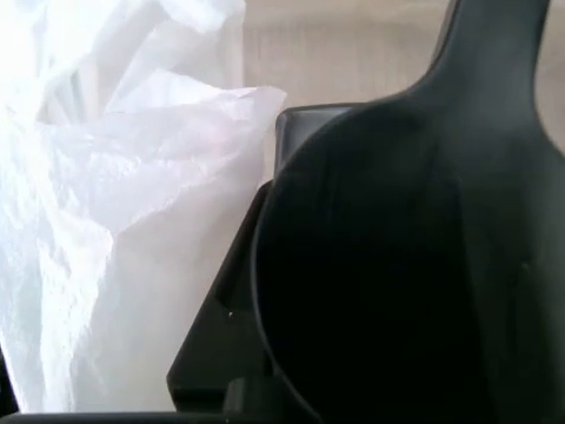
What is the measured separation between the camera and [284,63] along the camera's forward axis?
186 mm

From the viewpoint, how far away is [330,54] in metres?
0.184

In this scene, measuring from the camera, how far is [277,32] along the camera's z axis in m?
0.186

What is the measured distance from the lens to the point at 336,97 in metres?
0.184

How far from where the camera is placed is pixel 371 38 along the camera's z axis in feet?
0.601
